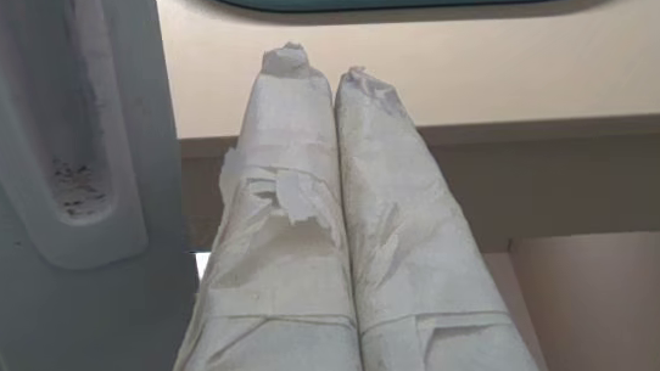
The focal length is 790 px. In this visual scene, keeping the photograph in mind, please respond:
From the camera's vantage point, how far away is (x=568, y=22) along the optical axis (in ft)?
1.739

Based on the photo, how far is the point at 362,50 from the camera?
50.8 cm

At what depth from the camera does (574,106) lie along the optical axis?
1.513 ft

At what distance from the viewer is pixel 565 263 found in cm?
84.6

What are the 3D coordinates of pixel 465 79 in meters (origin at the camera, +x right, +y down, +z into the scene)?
(0.080, -0.064, 0.483)

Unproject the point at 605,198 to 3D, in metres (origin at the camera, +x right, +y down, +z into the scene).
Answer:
(0.169, 0.008, 0.508)

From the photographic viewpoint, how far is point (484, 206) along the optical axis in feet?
1.640

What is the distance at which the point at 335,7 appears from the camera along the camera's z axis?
0.538 meters

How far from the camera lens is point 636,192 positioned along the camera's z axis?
1.666ft

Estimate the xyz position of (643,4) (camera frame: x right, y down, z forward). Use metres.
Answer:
(0.208, -0.122, 0.543)

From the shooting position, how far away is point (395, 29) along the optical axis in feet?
1.723

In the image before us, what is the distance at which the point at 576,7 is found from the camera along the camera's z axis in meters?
0.543
